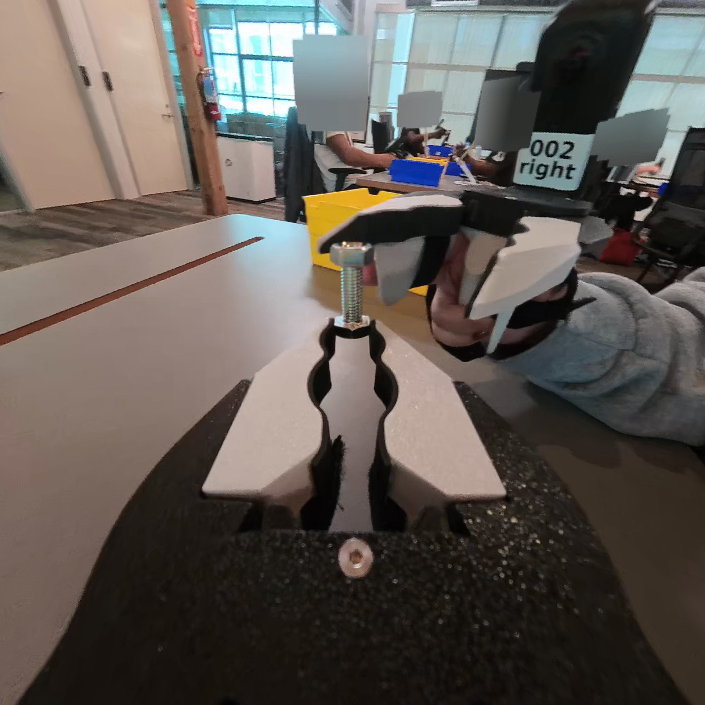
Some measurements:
nearer the camera, the table located at (x=152, y=343) or the spot at pixel (x=241, y=172)	the table located at (x=152, y=343)
distance camera to the spot at pixel (x=702, y=272)	27.0cm
d(the table located at (x=152, y=343), the spot at pixel (x=702, y=272))	51.8cm
nearer to lens (the spot at pixel (x=188, y=289) / the spot at pixel (x=145, y=411))	the spot at pixel (x=145, y=411)
the spot at pixel (x=512, y=220) camera depth	16.7cm
